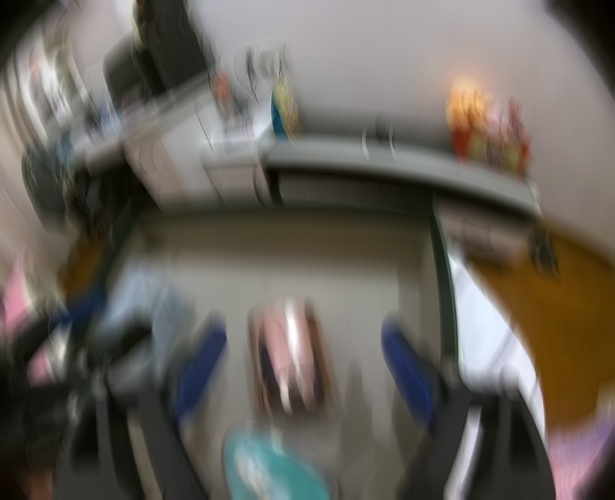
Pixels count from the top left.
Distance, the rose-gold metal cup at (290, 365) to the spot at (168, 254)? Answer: Best guess: 18.6 cm.
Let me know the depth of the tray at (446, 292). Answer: About 11.1 cm.
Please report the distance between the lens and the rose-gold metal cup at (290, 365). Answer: The rose-gold metal cup at (290, 365) sits about 11.3 cm away.
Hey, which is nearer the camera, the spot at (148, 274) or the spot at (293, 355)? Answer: The spot at (293, 355) is nearer.
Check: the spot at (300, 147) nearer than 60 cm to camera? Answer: no
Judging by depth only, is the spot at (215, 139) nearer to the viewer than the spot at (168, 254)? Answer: no
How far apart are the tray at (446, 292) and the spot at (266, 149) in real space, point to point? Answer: Roughly 95.3 cm in a straight line.
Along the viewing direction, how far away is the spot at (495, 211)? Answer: Estimated at 68.7 cm.
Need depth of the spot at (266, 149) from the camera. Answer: About 89.5 cm from the camera.
